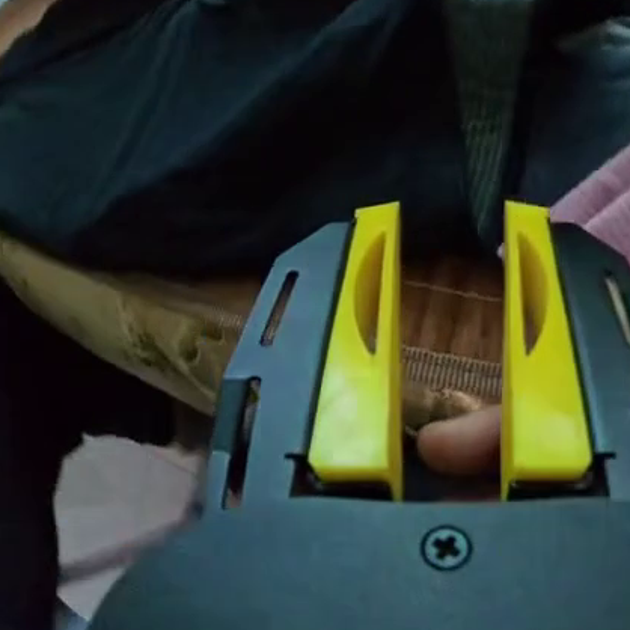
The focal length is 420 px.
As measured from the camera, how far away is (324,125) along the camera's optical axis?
0.212 metres

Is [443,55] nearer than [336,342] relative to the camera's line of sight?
No

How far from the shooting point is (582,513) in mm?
46

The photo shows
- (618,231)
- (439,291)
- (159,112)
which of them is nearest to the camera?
(618,231)

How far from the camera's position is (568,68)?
0.177 meters

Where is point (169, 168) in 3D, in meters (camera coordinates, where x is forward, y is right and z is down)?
(0.240, -0.090, -0.081)

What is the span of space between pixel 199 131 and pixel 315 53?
0.278 feet

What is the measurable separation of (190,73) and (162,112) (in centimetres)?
3.5

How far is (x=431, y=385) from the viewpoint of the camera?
19.2 cm

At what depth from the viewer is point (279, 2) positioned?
25.5cm

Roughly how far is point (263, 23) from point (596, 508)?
323 mm

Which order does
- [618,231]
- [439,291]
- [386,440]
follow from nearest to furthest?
[386,440]
[618,231]
[439,291]

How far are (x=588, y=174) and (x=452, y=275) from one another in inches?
3.27

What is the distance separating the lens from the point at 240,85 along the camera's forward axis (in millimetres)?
242

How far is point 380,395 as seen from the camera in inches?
2.91

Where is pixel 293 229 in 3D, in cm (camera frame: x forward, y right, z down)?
(22.2, -1.2, -4.4)

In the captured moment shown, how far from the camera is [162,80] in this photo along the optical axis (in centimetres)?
28.0

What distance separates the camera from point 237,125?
0.726ft

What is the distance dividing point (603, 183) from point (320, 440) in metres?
0.165

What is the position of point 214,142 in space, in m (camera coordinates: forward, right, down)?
(0.227, -0.061, -0.093)

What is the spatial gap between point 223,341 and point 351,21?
0.190m

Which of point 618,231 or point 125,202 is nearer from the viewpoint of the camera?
point 618,231

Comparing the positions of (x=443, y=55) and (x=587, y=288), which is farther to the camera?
(x=443, y=55)
